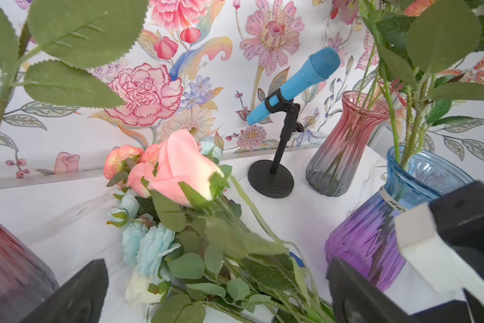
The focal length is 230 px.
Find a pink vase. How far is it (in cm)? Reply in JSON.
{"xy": [331, 169], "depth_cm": 51.7}
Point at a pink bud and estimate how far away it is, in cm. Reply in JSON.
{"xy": [191, 34], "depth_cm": 43.5}
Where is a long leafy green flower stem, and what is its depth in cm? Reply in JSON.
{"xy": [8, 73], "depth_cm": 13.0}
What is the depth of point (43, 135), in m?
0.45
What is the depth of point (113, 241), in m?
0.38
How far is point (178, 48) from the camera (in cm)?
44.1
